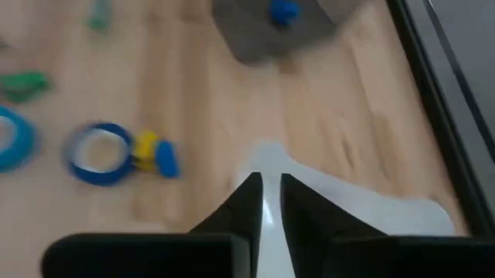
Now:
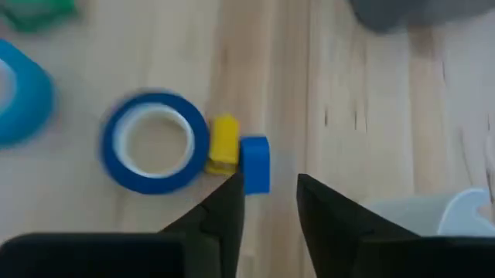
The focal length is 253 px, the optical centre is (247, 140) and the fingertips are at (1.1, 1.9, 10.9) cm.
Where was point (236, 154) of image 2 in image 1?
[154, 154]
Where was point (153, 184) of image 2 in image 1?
[102, 176]
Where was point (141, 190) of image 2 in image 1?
[96, 182]
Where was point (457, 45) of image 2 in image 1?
[313, 67]
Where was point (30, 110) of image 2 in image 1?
[24, 145]
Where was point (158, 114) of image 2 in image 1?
[102, 136]
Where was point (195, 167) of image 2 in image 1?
[127, 164]
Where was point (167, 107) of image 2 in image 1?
[106, 131]
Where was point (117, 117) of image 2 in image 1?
[75, 141]
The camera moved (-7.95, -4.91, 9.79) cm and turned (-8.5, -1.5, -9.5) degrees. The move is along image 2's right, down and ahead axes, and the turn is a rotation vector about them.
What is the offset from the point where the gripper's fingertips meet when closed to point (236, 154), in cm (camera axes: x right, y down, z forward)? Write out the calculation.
Same point in image 1: (154, 154)
Lens distortion: small
Without the rotation = (154, 154) rotated by (8.5, 1.5, 9.5) degrees = (163, 102)
Disparity in x = 163 − 236 = -73 px
Pixels from centre = 163 − 247 = -84 px
Depth = (focal length × move right − pixels from centre × move ahead) ÷ disparity = (253 × (-7.95) − (-84) × 9.79) ÷ (-73) = (-2011.35 − (-822.36)) ÷ (-73) = -1188.99 ÷ (-73) = 16.3 cm
Right of the camera = (x − centre x) × depth ÷ focal length = (236 − 247) × 16.3 ÷ 253 = -0.7 cm
Down from the camera = (y − centre y) × depth ÷ focal length = (154 − 140) × 16.3 ÷ 253 = 0.9 cm
Offset = (right, down, depth) − fingertips = (-0.7, 0.9, 16.3) − (1.1, 1.9, 10.9) = (-1.8, -1.0, 5.4) cm
Between the fingers? no
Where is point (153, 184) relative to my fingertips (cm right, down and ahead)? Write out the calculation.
Same point in image 1: (102, 176)
Lens distortion: small
Without the rotation = (102, 176) rotated by (8.5, 1.5, 9.5) degrees = (110, 115)
Disparity in y = 115 − 184 = -69 px
Pixels from centre = 115 − 140 = -25 px
Depth = (focal length × move down − pixels from centre × move ahead) ÷ disparity = (253 × (-4.91) − (-25) × 9.79) ÷ (-69) = (-1242.23 − (-244.75)) ÷ (-69) = -997.48 ÷ (-69) = 14.5 cm
Right of the camera = (x − centre x) × depth ÷ focal length = (153 − 247) × 14.5 ÷ 253 = -5.4 cm
Down from the camera = (y − centre y) × depth ÷ focal length = (184 − 140) × 14.5 ÷ 253 = 2.5 cm
Offset = (right, down, depth) − fingertips = (-5.4, 2.5, 14.5) − (1.1, 1.9, 10.9) = (-6.5, 0.6, 3.6) cm
Between the fingers? no
